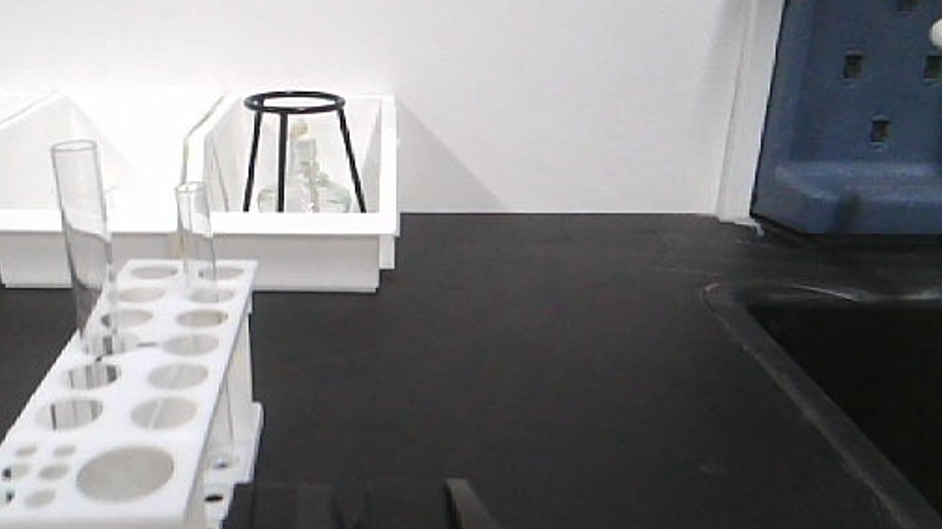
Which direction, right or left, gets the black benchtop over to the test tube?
Left.
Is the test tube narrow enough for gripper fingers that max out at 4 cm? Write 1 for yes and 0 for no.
1
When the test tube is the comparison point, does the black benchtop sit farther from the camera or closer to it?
Farther.
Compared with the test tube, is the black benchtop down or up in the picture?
Down.
